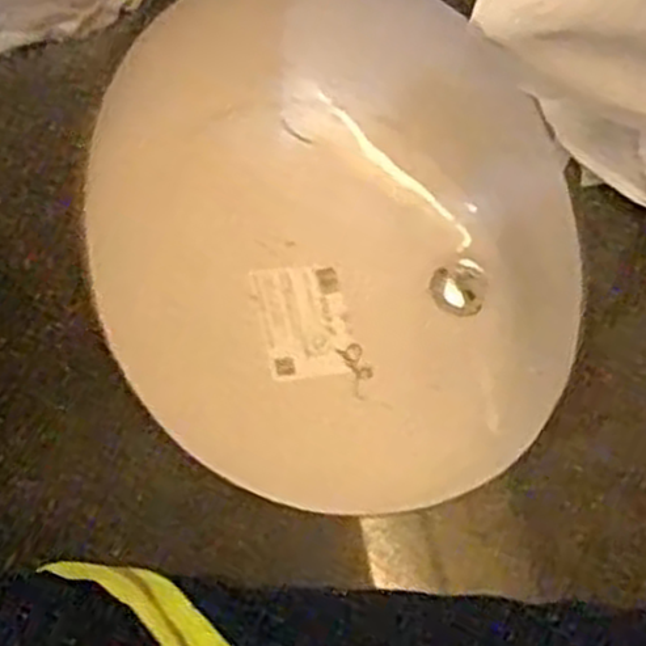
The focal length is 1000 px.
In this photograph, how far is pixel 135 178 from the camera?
2.825 feet

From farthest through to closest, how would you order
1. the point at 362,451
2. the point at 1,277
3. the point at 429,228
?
the point at 429,228 → the point at 362,451 → the point at 1,277

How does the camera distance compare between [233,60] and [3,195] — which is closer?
[3,195]

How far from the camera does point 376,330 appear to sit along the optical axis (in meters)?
0.85

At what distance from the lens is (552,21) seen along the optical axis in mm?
535

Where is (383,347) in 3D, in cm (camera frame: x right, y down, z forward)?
(5.1, 2.1, 84.3)

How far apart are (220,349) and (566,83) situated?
1.197 feet

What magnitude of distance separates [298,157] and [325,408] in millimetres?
225

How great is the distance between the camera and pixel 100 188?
85.4cm

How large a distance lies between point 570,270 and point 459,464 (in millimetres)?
205

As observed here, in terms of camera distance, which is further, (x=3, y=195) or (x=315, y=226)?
(x=315, y=226)

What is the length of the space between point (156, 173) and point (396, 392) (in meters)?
0.28

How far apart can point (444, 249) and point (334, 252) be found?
9.6 centimetres

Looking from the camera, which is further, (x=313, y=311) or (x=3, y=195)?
(x=313, y=311)

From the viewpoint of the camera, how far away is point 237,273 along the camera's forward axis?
848 millimetres

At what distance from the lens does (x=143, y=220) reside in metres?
0.85

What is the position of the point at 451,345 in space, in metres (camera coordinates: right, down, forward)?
(0.110, 0.019, 0.852)

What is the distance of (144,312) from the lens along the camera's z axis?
0.82 meters

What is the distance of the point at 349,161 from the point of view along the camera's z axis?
2.861 ft

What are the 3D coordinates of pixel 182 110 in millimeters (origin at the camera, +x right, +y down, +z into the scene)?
(-122, -185, 876)

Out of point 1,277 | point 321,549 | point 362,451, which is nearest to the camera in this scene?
point 321,549

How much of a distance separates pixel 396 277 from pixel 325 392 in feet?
0.40

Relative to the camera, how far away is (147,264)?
0.84m
